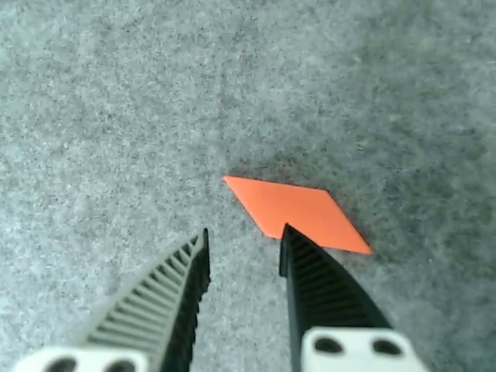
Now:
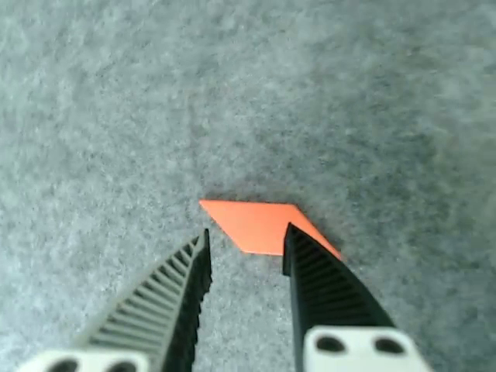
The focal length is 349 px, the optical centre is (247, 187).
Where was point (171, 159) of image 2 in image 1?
[196, 128]
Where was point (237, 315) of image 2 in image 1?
[250, 302]
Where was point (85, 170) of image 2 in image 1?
[100, 132]
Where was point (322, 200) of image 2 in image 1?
[355, 189]
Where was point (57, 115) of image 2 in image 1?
[75, 68]
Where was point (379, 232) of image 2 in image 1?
[414, 230]
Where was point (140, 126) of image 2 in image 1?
[165, 90]
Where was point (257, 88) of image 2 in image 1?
[298, 61]
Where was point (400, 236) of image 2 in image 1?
[436, 236]
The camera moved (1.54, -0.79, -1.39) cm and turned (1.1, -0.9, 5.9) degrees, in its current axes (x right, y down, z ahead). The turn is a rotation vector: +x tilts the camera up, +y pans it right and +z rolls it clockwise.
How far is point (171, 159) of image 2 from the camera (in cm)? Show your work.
In image 1: (196, 128)
Lens distortion: small
Without the rotation = (196, 128) rotated by (-1.1, 0.9, -5.9) degrees = (196, 140)
Disparity in x = 196 - 171 = 25 px
Pixels from centre = 196 - 247 = -51 px
Depth = (focal length × move right - pixels from centre × move ahead) / disparity = (349 × 1.54 - (-51) × (-1.39)) / 25 = (537.46 - 70.89) / 25 = 466.57 / 25 = 18.7 cm
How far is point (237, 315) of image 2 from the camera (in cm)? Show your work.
In image 1: (250, 302)
Lens distortion: small
Without the rotation = (250, 302) rotated by (-1.1, 0.9, -5.9) degrees = (268, 308)
Disparity in x = 268 - 237 = 31 px
Pixels from centre = 268 - 247 = 21 px
Depth = (focal length × move right - pixels from centre × move ahead) / disparity = (349 × 1.54 - 21 × (-1.39)) / 31 = (537.46 - (-29.19)) / 31 = 566.65 / 31 = 18.3 cm
